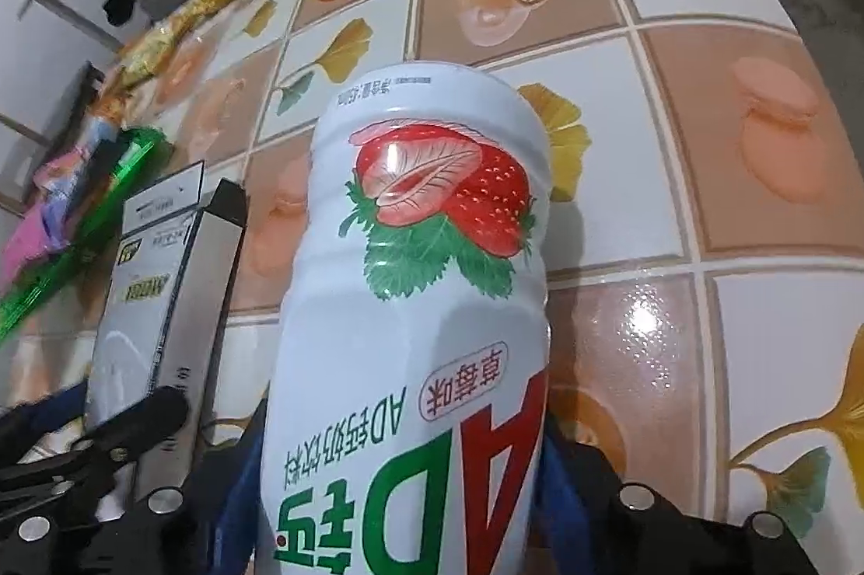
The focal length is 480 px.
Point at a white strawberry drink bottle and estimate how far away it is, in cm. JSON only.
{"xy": [408, 385], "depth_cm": 8.2}
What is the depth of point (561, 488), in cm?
8.7
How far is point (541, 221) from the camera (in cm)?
10.9
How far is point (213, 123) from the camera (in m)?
0.29
